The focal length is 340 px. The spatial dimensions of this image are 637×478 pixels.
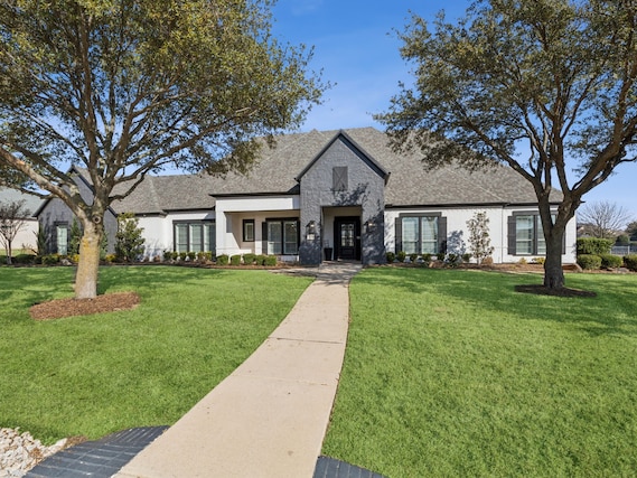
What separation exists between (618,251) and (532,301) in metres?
38.3

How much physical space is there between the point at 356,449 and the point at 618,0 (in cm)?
1034

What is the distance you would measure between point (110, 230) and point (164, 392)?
21.3m

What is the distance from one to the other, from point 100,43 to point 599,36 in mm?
11751

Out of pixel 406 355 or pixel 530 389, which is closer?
pixel 530 389

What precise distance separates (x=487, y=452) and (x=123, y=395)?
14.5 ft

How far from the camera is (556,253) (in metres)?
10.8

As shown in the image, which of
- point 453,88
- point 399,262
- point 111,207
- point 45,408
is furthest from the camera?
point 111,207

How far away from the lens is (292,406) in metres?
4.16

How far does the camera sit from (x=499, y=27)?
9.12 metres

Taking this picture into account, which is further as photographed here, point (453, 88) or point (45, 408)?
point (453, 88)

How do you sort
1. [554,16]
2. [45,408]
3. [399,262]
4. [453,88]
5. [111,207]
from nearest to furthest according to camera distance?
1. [45,408]
2. [554,16]
3. [453,88]
4. [399,262]
5. [111,207]

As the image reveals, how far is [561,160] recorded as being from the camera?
10569 millimetres

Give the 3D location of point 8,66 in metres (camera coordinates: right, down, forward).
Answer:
(-7.05, -3.92, 7.44)

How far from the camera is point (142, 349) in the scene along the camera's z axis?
5800mm

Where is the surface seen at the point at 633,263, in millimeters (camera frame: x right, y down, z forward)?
(15092, 1185, 17097)

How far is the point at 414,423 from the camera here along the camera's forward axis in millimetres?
3925

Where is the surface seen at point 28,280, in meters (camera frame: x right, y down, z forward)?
(-11.08, 1.58, 12.52)

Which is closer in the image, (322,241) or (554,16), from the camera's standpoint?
(554,16)

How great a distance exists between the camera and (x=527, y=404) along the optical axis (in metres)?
4.32

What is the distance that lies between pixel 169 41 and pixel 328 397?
25.0 feet

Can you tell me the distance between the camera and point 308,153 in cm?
2224

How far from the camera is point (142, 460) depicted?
3171 millimetres
